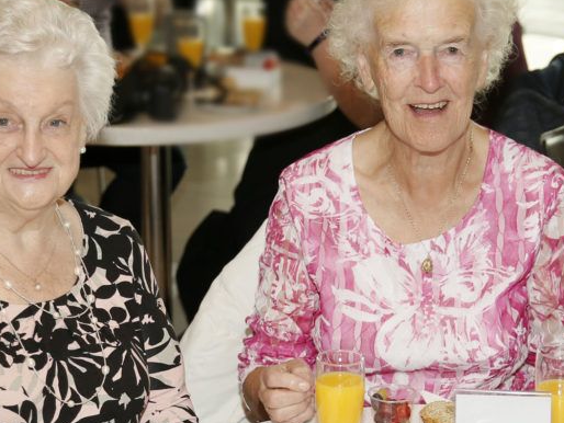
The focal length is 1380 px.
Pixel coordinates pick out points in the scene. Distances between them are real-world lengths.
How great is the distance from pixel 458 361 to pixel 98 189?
3.77m

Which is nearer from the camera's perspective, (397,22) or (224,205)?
(397,22)

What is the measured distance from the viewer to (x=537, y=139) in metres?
3.41

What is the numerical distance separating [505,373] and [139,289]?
2.12ft

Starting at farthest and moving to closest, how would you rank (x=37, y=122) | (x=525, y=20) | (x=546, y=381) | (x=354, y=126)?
(x=525, y=20) > (x=354, y=126) > (x=37, y=122) > (x=546, y=381)

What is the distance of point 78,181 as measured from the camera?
634 cm

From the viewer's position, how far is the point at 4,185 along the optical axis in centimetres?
214

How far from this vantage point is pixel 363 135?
2.54 metres

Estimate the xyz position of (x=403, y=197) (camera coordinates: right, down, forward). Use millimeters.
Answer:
(215, -24, 2445)

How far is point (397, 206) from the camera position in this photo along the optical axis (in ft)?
8.00

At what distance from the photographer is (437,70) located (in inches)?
92.7

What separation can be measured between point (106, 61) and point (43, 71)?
120 millimetres

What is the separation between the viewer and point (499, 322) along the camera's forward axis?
2.37m

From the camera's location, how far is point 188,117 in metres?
4.20

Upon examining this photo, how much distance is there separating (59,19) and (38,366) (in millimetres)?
536

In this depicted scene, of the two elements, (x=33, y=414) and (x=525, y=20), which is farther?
(x=525, y=20)

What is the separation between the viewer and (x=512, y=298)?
239 centimetres

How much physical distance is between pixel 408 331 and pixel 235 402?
47 cm

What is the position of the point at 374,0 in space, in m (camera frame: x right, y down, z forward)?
(0.16, -0.37, 2.40)

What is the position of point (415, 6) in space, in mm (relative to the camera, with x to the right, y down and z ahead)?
(228, -351, 2361)

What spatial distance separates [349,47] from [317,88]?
2092mm

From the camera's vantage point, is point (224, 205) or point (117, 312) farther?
point (224, 205)

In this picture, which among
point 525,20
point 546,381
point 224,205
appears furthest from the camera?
point 525,20
